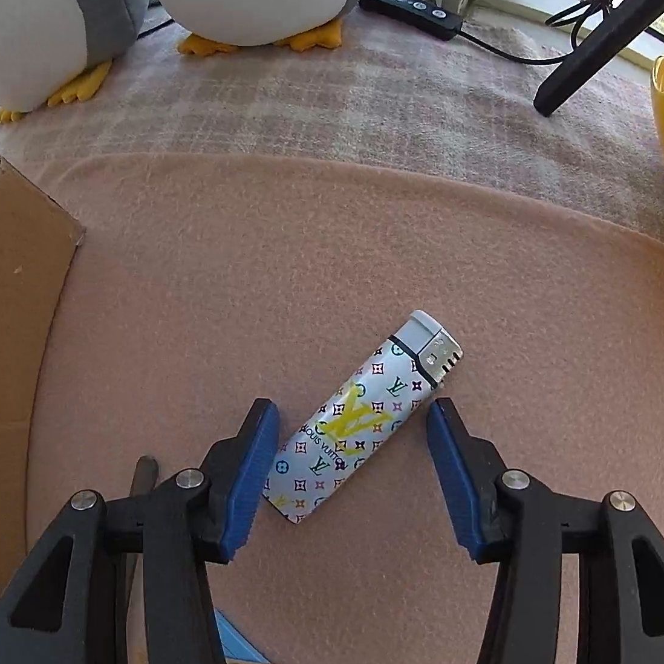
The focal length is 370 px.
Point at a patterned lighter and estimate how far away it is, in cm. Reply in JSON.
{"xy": [398, 378], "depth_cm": 11.7}
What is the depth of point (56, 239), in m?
0.13
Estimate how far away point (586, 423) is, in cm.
11.9
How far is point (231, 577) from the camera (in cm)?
10.8
